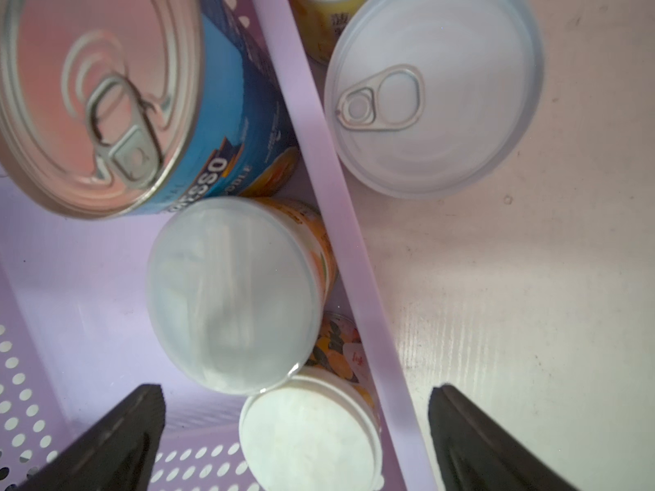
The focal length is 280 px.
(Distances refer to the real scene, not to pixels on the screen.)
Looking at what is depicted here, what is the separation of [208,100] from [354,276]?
7.0 centimetres

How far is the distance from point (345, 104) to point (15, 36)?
0.369ft

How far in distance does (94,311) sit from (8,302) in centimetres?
9.5

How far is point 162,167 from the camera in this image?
0.076 meters

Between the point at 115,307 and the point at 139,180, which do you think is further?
the point at 115,307

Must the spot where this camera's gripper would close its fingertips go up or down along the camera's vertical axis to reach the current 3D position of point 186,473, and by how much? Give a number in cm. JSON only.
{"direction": "down", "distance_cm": 9.6}

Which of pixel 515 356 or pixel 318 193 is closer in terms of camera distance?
pixel 318 193

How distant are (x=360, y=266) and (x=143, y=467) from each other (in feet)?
0.310

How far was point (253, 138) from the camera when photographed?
10.5 cm

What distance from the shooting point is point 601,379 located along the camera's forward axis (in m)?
0.174

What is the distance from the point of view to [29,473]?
22.0 centimetres

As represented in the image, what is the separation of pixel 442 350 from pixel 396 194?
117 mm

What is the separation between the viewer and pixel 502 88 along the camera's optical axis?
10.6 cm

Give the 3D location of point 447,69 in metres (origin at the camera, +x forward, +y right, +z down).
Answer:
(0.108, 0.044, -0.062)

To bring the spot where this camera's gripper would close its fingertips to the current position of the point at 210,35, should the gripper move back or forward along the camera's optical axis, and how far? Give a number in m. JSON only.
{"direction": "back", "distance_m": 0.024}

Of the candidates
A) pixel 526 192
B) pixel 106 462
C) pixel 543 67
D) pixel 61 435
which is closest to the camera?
pixel 106 462

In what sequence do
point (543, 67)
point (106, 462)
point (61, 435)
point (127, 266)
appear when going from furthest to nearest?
point (61, 435), point (127, 266), point (543, 67), point (106, 462)

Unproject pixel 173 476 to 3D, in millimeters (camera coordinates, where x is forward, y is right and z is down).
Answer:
(181, -107, 149)

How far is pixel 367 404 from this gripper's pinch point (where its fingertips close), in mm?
39

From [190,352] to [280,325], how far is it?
0.043 m

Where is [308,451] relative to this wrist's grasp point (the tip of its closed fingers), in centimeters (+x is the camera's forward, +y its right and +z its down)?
(3.0, -0.1, 3.7)

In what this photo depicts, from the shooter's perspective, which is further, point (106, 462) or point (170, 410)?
point (170, 410)

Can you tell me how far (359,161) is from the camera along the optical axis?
117mm

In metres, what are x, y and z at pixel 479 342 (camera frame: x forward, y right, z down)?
(0.181, 0.093, 0.056)

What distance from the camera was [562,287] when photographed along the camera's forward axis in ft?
0.554

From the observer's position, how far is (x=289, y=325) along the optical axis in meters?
0.106

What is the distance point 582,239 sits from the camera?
16.4 cm
